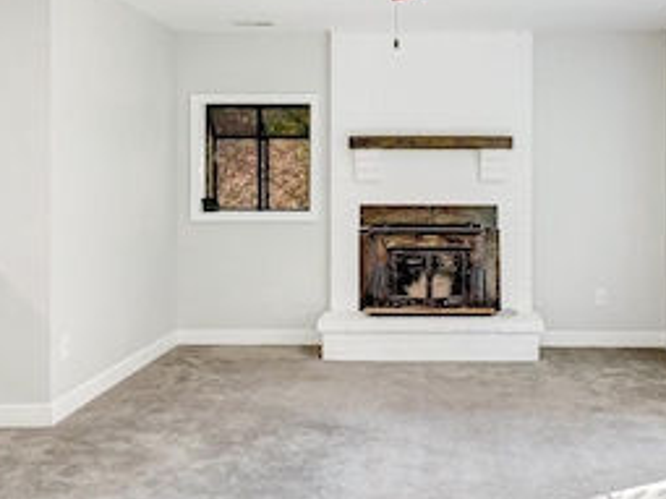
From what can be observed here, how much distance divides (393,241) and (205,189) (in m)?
1.54

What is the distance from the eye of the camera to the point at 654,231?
18.8 ft

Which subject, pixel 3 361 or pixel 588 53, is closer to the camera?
pixel 3 361

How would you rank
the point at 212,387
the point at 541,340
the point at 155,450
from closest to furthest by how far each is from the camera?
the point at 155,450
the point at 212,387
the point at 541,340

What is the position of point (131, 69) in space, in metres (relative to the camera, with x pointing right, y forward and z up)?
(-1.33, 5.23, 1.23)

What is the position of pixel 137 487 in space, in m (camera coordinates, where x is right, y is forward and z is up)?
(-0.80, 3.49, -0.98)

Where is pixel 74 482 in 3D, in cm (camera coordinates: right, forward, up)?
(-108, 358, -97)

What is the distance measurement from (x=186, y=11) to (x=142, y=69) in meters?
0.51

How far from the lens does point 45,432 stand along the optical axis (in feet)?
14.1

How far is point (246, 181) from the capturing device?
6.15m

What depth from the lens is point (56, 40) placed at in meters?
4.18

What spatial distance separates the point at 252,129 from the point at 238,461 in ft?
10.0

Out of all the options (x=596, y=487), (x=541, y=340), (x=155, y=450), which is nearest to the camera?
(x=596, y=487)

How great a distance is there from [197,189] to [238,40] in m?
1.22

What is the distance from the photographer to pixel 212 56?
6049 millimetres

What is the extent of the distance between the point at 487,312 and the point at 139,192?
262 cm

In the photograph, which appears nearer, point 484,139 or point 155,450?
point 155,450

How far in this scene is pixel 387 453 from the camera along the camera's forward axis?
12.3ft

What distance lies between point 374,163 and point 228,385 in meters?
1.98

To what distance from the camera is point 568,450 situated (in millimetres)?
3672

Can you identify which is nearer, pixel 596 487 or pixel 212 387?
pixel 596 487

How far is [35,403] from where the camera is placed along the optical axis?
4.39m

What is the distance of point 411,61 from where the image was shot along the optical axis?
5.79 m
